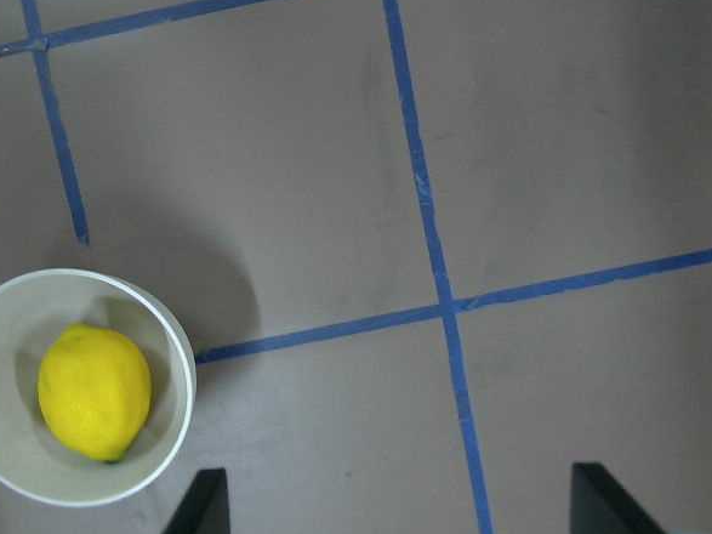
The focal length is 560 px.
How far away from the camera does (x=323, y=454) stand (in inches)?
16.51

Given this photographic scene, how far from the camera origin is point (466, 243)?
402 mm

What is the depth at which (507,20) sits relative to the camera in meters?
0.386

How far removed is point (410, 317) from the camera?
40.8cm

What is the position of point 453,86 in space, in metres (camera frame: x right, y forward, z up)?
(0.067, 0.391, 0.124)

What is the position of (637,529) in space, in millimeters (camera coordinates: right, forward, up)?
(56, 112, -53)

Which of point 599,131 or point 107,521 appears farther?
point 107,521

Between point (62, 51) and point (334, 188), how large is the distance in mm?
209

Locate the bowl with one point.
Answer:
(171,348)

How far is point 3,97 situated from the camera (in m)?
0.393

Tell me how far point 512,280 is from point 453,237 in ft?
0.175

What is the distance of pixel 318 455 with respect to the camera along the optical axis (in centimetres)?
41.9

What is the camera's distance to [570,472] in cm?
42.9

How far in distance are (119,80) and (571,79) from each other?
312 millimetres

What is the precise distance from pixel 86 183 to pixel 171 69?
100 millimetres

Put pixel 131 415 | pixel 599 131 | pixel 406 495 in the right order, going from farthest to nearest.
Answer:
pixel 406 495
pixel 599 131
pixel 131 415

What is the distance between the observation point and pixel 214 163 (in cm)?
39.7

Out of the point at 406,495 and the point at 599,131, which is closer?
the point at 599,131

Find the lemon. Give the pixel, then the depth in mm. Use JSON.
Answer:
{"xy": [95, 391], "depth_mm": 356}
